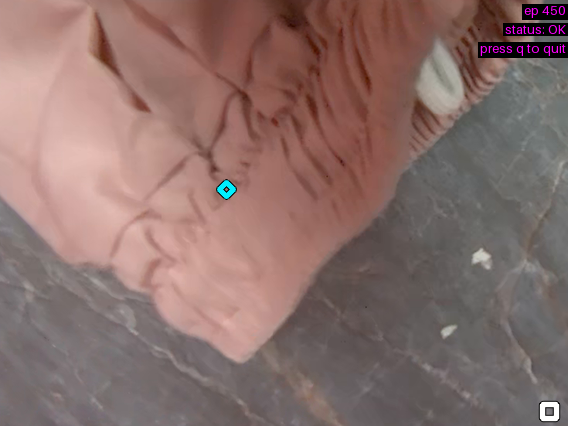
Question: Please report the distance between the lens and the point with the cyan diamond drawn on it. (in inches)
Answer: approx. 6.9 in

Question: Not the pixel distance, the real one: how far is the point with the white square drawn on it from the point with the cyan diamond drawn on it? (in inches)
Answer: approx. 4.9 in

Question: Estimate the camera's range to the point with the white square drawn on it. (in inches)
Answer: approx. 6.4 in

